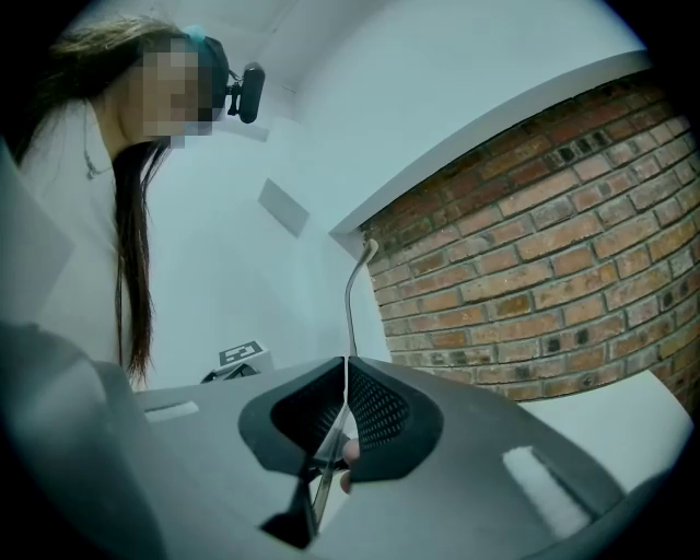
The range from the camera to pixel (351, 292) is 60.1 cm.
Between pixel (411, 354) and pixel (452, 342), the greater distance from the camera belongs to pixel (411, 354).
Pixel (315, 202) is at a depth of 62.6 cm.
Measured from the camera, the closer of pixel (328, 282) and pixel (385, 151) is pixel (385, 151).
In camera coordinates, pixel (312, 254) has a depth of 59.2 cm.
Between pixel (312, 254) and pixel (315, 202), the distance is 21.9 cm.
